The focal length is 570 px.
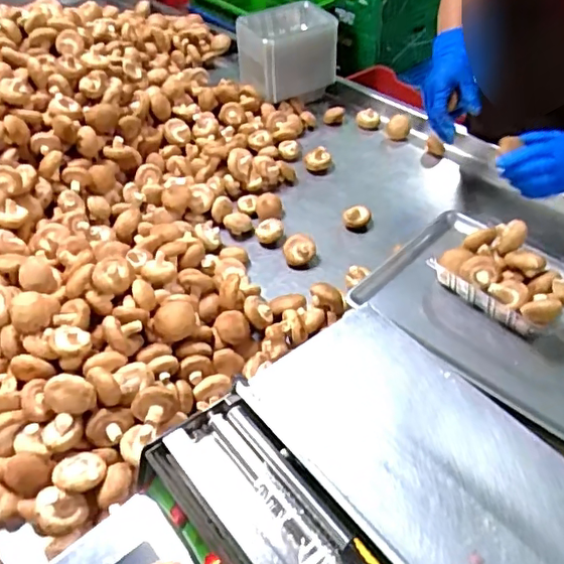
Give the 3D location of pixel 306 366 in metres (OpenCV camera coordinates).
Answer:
(0.024, 0.082, 0.554)

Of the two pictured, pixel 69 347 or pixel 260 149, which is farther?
pixel 260 149

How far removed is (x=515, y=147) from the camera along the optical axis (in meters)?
0.742

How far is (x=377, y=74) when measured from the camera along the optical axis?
201.9 cm

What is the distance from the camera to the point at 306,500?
468 millimetres

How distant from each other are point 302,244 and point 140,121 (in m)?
0.410

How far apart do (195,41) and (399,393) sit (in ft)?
3.477

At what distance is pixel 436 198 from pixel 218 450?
629mm

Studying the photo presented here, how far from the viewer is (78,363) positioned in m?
0.660

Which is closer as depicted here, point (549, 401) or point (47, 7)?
point (549, 401)

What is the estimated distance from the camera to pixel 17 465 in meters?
0.601

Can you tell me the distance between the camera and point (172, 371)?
69.1 cm

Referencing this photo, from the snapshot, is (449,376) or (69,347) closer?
(449,376)

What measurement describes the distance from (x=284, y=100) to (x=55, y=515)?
2.773 feet

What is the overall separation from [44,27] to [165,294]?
1.883 feet

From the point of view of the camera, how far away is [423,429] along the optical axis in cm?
50.3

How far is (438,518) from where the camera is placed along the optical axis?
44.9cm

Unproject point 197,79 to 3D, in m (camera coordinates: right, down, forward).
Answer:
(-0.170, -0.409, 1.149)

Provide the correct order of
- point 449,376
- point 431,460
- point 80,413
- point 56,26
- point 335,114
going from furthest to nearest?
point 335,114, point 56,26, point 80,413, point 449,376, point 431,460

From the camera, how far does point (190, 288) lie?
79.9 cm

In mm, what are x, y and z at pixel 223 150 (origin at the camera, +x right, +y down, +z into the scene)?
(-111, -248, 1074)

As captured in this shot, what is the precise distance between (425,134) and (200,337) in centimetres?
62.8

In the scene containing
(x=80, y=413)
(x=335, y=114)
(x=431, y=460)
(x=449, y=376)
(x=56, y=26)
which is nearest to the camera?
(x=431, y=460)
